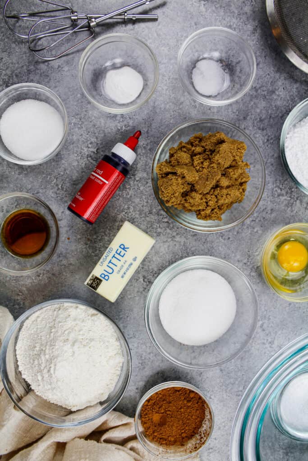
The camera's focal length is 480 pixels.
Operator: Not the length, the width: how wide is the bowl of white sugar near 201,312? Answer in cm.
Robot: 12.4cm.
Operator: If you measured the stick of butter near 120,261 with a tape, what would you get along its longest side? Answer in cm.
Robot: 8.1cm.
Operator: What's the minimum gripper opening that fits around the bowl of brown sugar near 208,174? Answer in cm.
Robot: 12.0cm.
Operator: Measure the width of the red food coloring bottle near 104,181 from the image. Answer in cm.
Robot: 3.2cm.
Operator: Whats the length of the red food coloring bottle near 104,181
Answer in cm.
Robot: 11.3cm.
